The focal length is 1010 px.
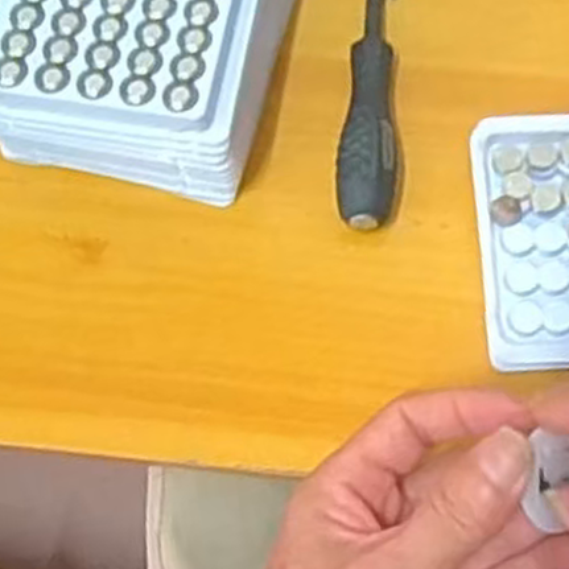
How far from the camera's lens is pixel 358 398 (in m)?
0.372

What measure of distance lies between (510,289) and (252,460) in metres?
0.112

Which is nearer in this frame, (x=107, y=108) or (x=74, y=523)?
(x=107, y=108)

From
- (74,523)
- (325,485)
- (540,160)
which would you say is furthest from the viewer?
(74,523)

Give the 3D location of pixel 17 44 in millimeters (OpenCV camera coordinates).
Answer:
(-93, -84, 358)

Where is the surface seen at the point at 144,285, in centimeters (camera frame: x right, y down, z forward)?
(-5.3, 0.0, 38.8)

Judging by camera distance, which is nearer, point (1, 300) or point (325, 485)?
point (325, 485)

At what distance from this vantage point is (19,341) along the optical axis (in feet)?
1.243

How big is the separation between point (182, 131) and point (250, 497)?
5.85 inches

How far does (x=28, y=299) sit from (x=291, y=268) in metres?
0.100

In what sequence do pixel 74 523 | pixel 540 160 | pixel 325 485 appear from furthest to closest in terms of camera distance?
pixel 74 523, pixel 540 160, pixel 325 485

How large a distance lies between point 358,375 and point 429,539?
0.092 m

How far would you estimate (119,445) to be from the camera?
0.366 meters

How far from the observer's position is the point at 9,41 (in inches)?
14.06

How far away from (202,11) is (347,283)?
4.47 inches

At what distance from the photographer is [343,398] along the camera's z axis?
1.221 ft

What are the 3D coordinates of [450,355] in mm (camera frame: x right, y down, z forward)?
(62, 26, 372)

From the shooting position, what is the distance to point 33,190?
0.401m

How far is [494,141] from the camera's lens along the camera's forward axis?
1.246ft

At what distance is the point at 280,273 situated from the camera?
38.8cm

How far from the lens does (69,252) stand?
39.2cm

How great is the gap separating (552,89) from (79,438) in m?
0.228
